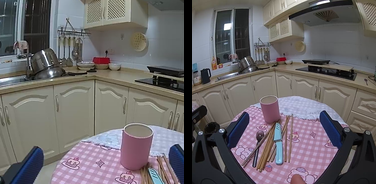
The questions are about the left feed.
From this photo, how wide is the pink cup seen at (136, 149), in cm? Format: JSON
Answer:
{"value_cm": 8}
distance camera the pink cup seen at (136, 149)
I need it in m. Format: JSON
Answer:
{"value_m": 0.37}
